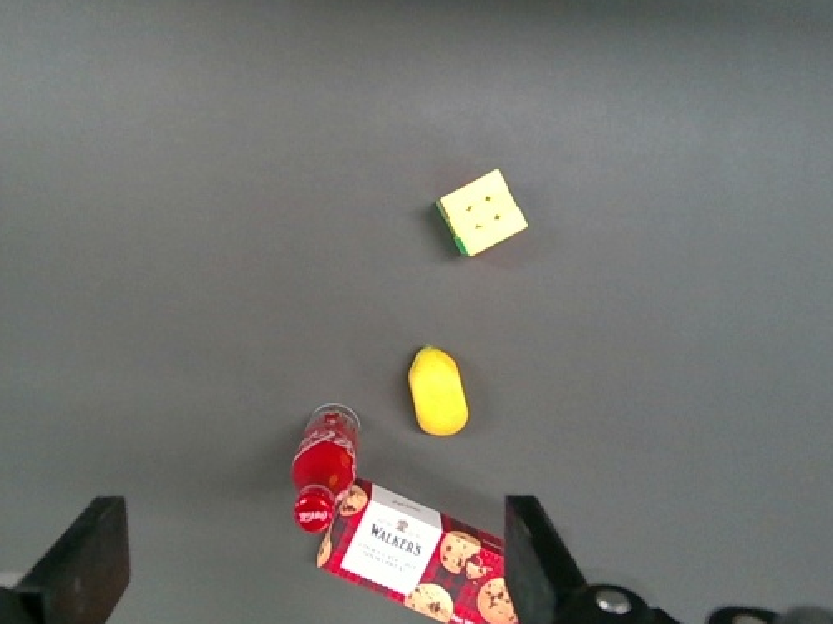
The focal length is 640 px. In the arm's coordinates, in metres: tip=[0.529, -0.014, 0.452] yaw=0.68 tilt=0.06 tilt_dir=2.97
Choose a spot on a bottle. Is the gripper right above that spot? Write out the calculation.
Bottle: at (326, 460)
Going straight down, the gripper lands at: (361, 301)
Offset right in the picture ≈ -0.026 m
Offset up in the picture ≈ -0.110 m
Picture right, in the arm's axes = (cos(yaw), sin(yaw)) = (cos(0.68), sin(0.68)) = (0.778, 0.629)
Picture up, in the arm's axes = (-sin(yaw), cos(yaw)) = (-0.629, 0.778)
Move = offset right × picture right + offset up × picture up = -0.026 × (0.778, 0.629) + (-0.110) × (-0.629, 0.778) = (0.049, -0.102) m
New position = tip + move = (0.529, -0.014) + (0.049, -0.102) = (0.578, -0.116) m
Length of the move = √(0.049² + (-0.102)²) = 0.113 m
Lined up (within 0.02 m)? 0.113 ≥ 0.02, so no
